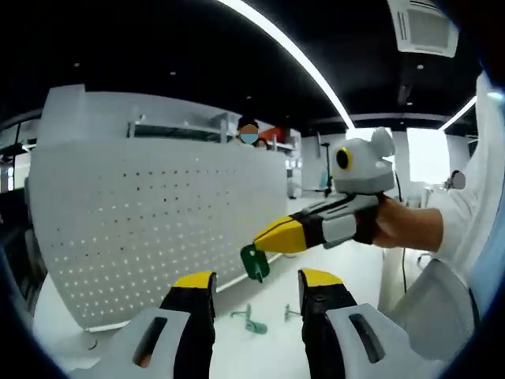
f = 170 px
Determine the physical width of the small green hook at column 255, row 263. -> 25 mm
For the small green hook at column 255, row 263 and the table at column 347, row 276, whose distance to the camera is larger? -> The table
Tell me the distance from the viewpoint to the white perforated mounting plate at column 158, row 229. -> 274 mm
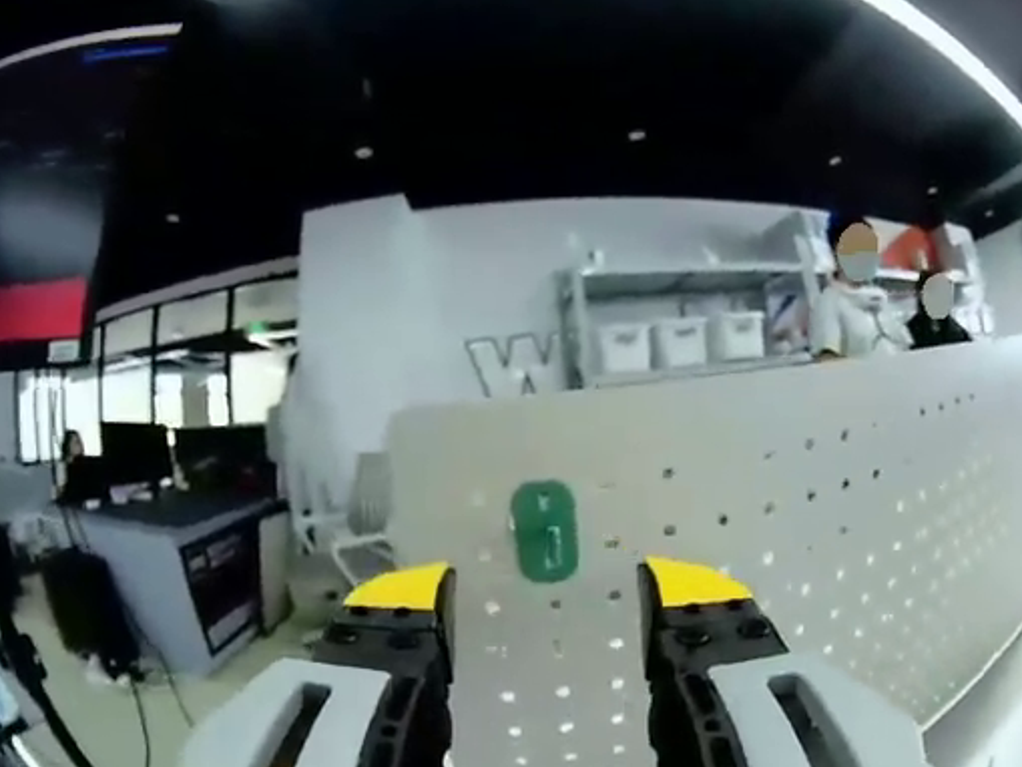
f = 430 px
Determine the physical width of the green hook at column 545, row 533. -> 27 mm
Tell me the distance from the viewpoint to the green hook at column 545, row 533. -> 163 mm
